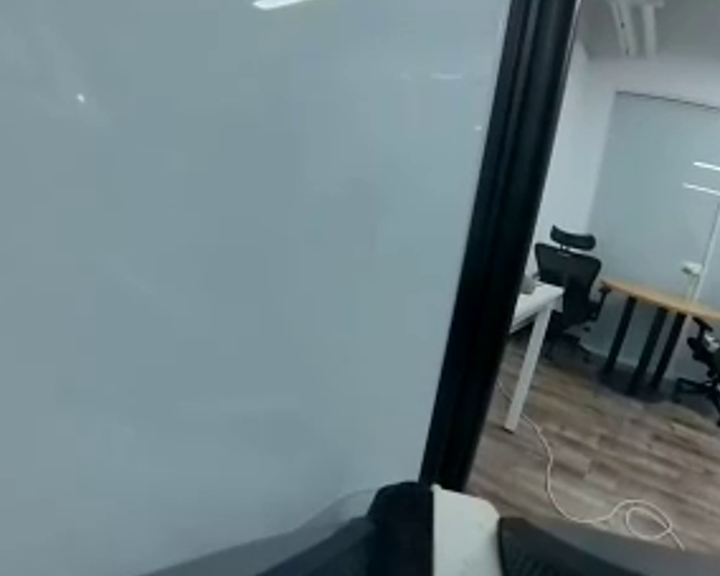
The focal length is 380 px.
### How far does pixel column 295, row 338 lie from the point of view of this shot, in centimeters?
around 8.5 cm

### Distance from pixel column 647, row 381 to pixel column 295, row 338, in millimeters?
around 3539 mm

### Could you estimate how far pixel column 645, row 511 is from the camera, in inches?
around 48.2 in

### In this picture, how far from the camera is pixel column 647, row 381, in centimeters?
around 257.8 cm

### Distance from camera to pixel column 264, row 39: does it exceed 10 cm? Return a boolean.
false

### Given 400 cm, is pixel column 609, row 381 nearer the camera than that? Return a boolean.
true

